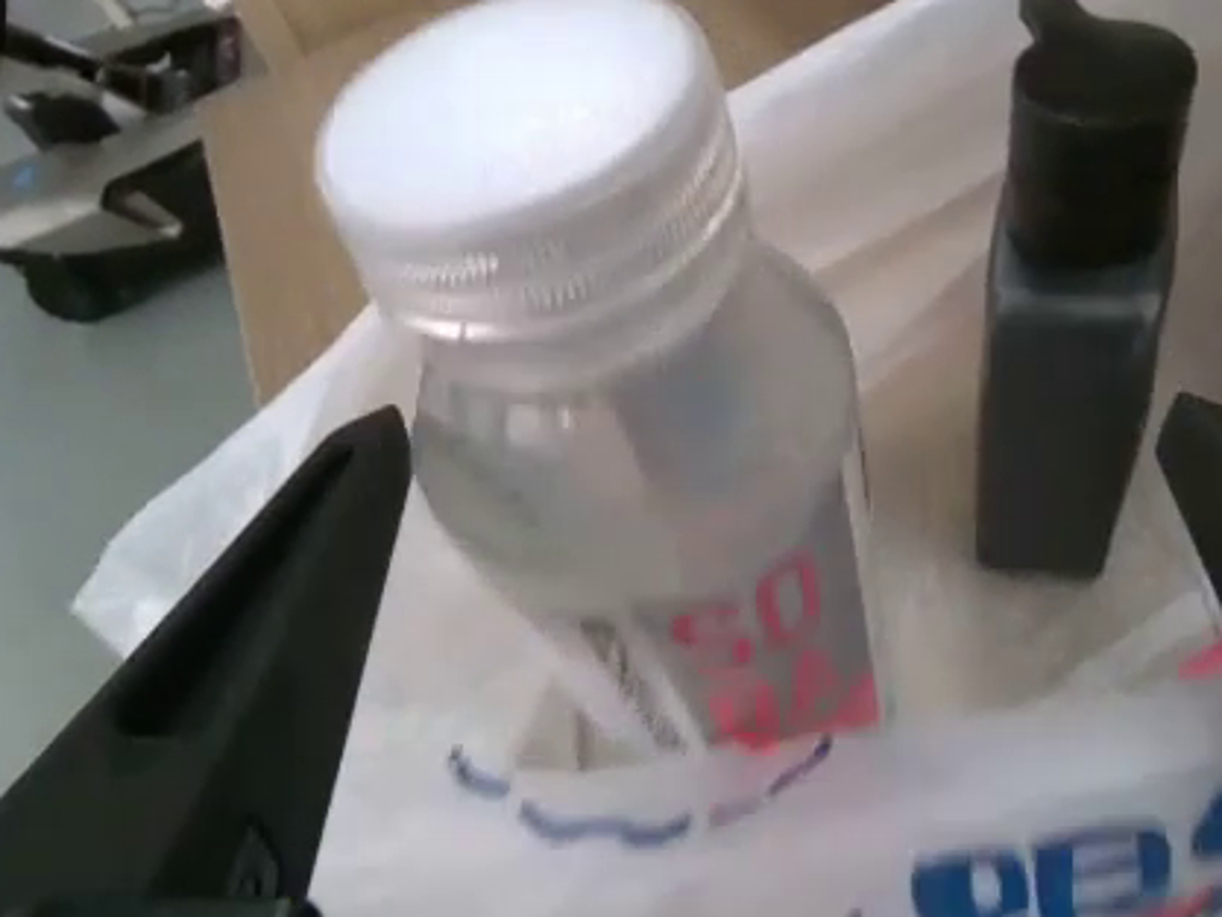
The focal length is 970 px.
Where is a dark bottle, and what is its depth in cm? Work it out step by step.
Pixel: (1079, 282)
Endpoints: (989, 275), (1167, 297)
Size in pixels = sqrt((1167 - 989)^2 + (297 - 275)^2) = 179 px
True size ≈ 3.4 cm
Depth = focal length * true size / size in pixels = 970 * 3.4 / 179 = 18.4 cm
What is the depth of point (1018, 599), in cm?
25.4
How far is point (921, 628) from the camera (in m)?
0.254
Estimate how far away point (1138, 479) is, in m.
0.268
